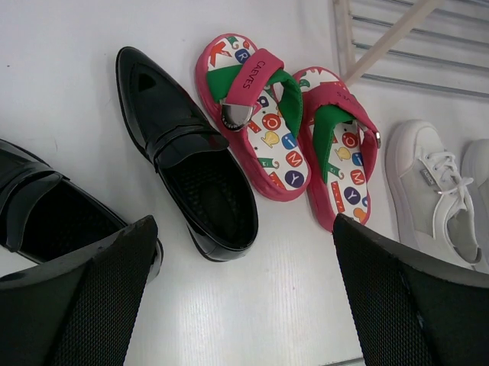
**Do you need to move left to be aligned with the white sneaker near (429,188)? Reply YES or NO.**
NO

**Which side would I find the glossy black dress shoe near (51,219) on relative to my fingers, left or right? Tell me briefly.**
Left for the glossy black dress shoe near (51,219).

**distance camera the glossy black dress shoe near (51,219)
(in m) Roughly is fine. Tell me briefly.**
Maybe 0.30 m.

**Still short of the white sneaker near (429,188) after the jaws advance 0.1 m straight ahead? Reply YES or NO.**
YES

